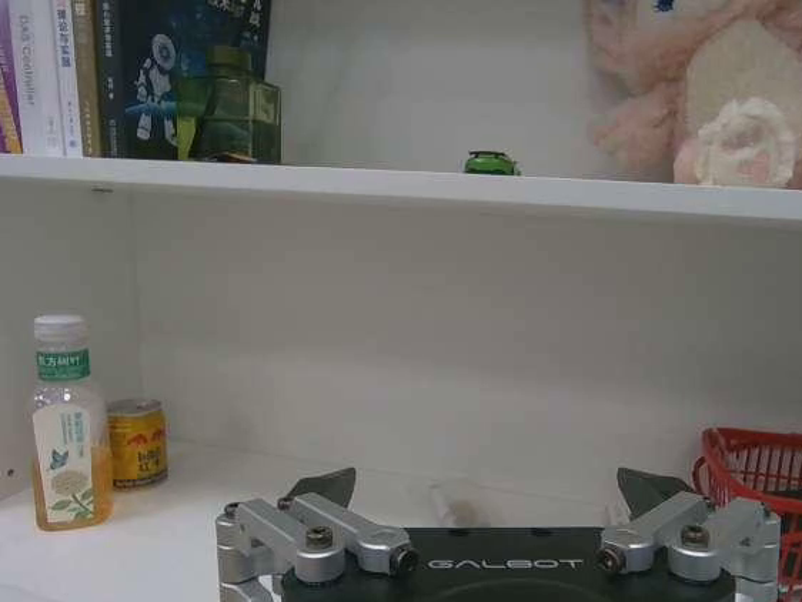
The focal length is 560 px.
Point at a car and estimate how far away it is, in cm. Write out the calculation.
Pixel: (490, 163)
Edge pixels: (465, 163), (515, 163)
Size in the image = 515 − 465 = 50 px
Actual size ≈ 3.9 cm
Distance = focal length × actual size ÷ size in the image = 560 × 3.9 ÷ 50 = 43.7 cm
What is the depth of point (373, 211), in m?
0.648
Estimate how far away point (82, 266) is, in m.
0.647
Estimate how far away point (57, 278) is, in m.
0.618
